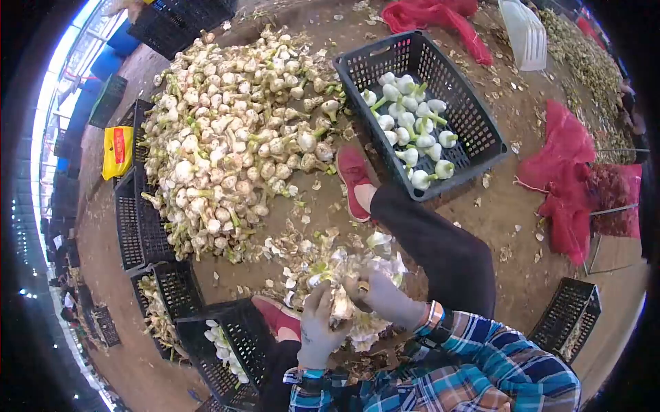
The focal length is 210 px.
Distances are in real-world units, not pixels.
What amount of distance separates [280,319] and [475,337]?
0.596 meters

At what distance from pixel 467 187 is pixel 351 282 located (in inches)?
21.57

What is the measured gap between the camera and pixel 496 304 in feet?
1.821

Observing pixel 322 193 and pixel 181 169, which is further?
pixel 322 193

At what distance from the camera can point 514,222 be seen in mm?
575

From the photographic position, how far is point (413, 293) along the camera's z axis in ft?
2.091

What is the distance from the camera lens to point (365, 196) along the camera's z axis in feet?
1.848

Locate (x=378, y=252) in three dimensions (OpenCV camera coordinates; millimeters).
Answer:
(140, 129, 649)

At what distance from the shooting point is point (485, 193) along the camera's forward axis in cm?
60.2

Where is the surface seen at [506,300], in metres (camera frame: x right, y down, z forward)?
(0.651, 0.335, 0.545)

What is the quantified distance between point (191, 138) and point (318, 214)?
481 mm

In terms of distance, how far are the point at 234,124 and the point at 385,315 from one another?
0.653m

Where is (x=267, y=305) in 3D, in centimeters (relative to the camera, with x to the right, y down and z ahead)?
(-22.7, 32.0, 64.0)

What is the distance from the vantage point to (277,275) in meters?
0.725

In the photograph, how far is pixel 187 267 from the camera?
30.67 inches

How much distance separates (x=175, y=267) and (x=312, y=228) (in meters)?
0.663

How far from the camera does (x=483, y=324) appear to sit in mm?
260

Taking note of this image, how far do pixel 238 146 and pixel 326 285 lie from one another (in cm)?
50.1

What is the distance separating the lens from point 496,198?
594 mm
